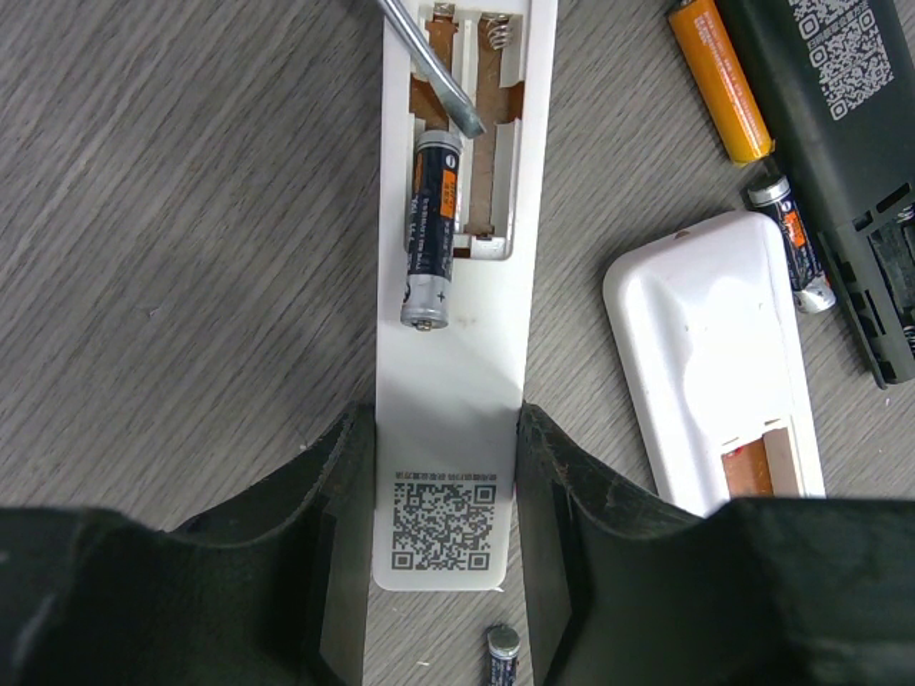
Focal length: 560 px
Looking at this frame, how far are the fingertips from the long white remote control at pixel (451, 336)? Answer in cm. Roughly is fine. Leave out the unit. 3
From the camera, how far is the black remote at pixel (844, 143)? Answer in cm. Roughly is fine. Leave out the unit. 14
Should the hand be moved left or right to match up with the black remote at pixel (844, 143)? right
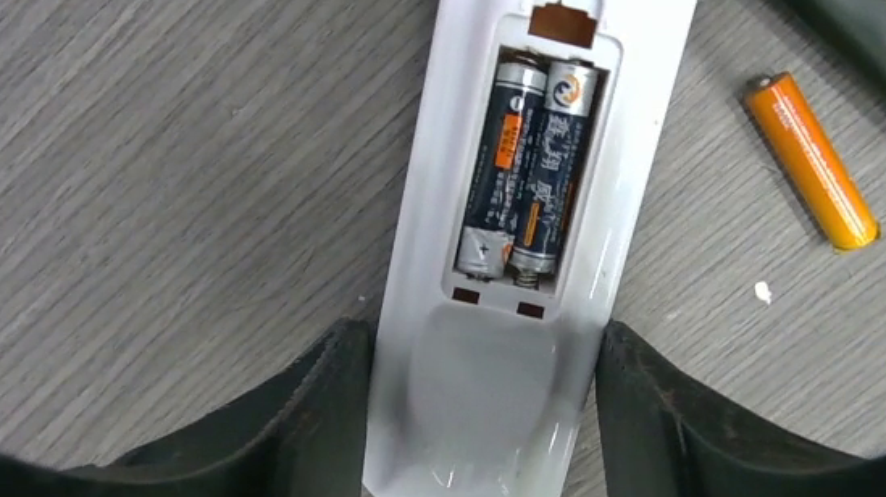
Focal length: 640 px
Looking at this frame, how far are the fingertips from the orange battery? Answer in cm. Roughly is fine. Leave out the unit. 8
From the camera, how far is the white remote? Answer in cm. Roughly is fine. Leave out the unit. 12
